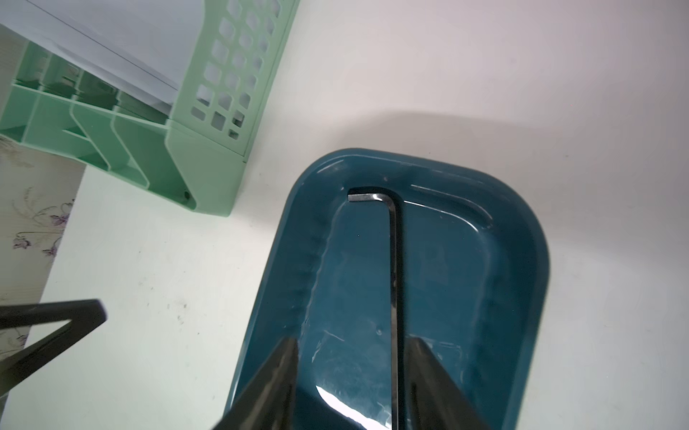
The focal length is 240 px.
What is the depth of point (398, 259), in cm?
20.3
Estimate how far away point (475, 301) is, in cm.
18.5
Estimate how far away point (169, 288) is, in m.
0.291
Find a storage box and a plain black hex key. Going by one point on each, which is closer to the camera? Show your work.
Storage box: pixel (538, 260), depth ≈ 12.7 cm
Plain black hex key: pixel (395, 279), depth ≈ 20.2 cm
Comparison: 12.7 < 20.2
Closer: storage box
